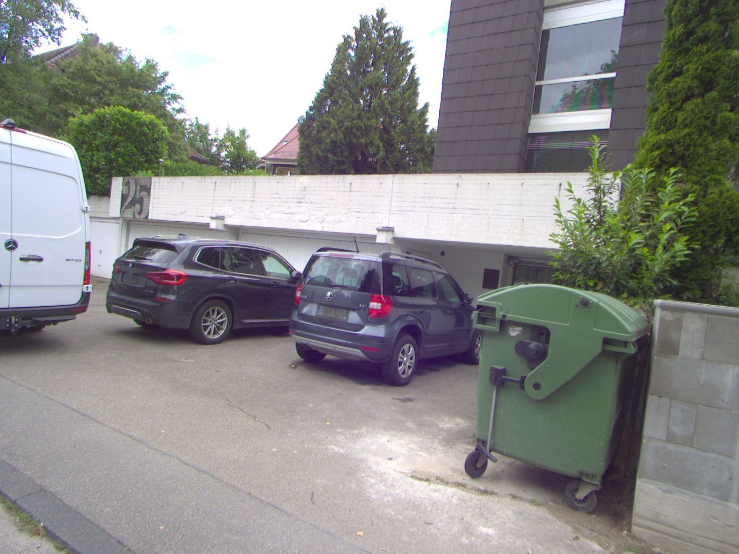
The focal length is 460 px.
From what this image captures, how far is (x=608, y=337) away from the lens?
9.18 ft

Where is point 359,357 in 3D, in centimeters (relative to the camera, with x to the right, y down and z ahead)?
(-13, 96, 563)

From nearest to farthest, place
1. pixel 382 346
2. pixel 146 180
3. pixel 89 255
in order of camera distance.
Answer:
pixel 382 346 < pixel 89 255 < pixel 146 180

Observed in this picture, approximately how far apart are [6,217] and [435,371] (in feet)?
19.5

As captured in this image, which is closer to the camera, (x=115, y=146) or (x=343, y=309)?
(x=343, y=309)

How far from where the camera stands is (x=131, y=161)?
15.7 meters

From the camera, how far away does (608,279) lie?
165 inches

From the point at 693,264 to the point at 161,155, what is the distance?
16.8 m

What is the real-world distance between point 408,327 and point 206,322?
10.7 feet

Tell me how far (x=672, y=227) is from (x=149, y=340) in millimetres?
6956

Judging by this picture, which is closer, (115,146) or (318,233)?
(318,233)

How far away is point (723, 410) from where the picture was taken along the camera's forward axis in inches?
102

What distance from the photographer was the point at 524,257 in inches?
437

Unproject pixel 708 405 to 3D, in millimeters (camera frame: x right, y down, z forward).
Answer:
(1963, 714, 2614)

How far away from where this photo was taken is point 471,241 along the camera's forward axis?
29.6 ft

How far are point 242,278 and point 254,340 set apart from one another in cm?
118

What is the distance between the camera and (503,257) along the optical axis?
10.9 metres

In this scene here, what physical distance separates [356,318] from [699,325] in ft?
12.2

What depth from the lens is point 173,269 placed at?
22.3 ft

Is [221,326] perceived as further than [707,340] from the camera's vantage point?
Yes

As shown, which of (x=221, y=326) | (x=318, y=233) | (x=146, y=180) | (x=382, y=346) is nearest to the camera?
(x=382, y=346)

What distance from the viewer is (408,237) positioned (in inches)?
384

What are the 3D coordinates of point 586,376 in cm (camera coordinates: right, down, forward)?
(140, 61, 292)
